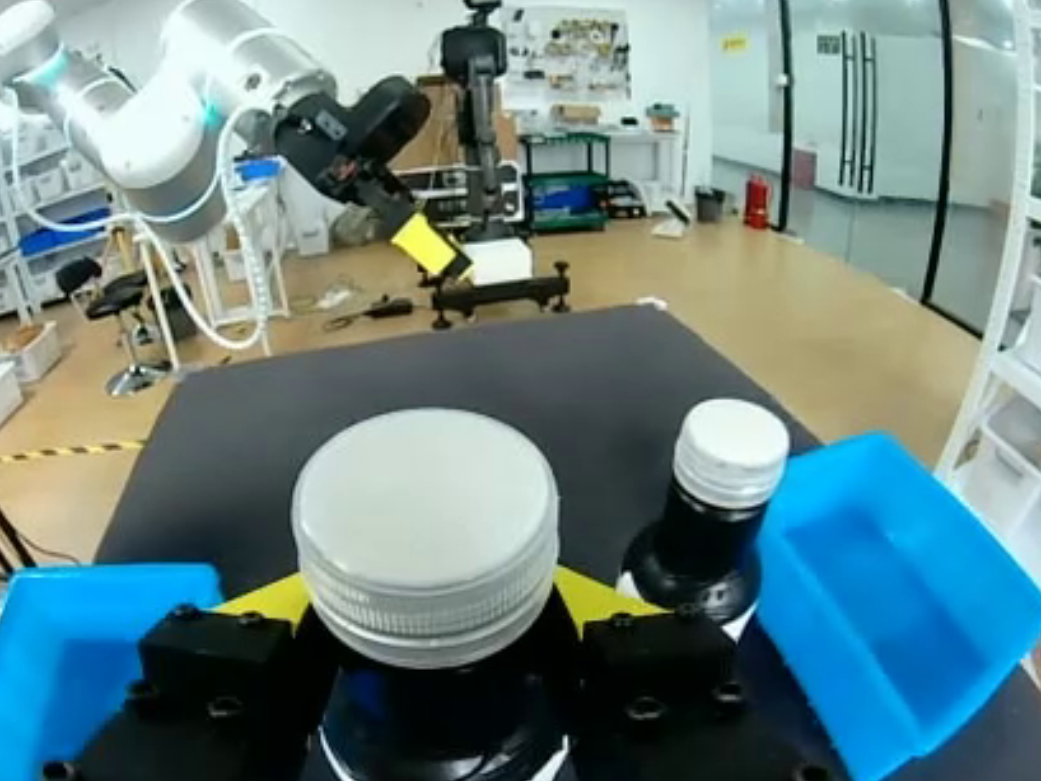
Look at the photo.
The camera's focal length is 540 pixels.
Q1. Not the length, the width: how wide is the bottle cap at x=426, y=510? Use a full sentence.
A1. A gripper closing on the bottle cap at x=426, y=510 needs an opening of about 0.040 metres.

